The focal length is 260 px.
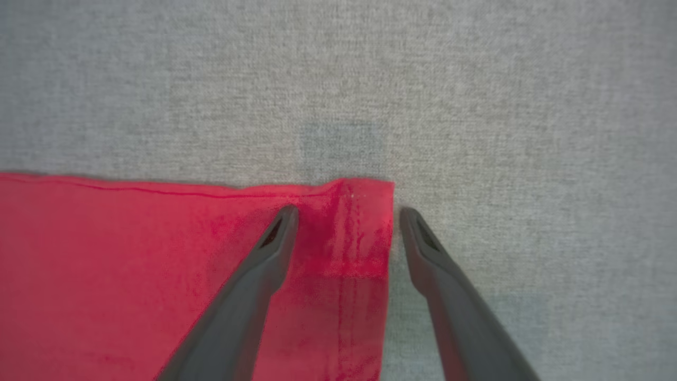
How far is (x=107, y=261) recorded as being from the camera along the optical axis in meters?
0.109

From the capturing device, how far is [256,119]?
0.101 meters

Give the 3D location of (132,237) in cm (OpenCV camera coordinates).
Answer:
(-8.6, 2.0, 10.7)

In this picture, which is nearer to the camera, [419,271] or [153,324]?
[419,271]

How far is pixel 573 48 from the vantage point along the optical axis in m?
0.097

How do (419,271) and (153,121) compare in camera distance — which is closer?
(419,271)

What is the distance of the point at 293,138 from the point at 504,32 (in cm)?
9.1

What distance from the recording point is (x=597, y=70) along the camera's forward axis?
0.319 ft

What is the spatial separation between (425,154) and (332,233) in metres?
0.048

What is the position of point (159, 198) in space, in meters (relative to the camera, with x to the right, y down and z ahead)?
(-0.072, 0.003, 0.105)

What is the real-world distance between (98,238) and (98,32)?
8.5cm

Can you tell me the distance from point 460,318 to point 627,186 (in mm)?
103

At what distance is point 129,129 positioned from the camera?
10.3 cm

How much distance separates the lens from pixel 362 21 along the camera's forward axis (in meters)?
0.097

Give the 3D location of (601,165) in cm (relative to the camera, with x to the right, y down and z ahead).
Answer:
(10.7, -1.0, 10.1)

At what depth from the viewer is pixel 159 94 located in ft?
0.332

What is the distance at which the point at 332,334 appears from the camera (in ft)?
0.359

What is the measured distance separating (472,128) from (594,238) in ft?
0.230

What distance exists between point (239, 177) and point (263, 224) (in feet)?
0.069

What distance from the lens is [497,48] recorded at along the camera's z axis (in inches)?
3.83
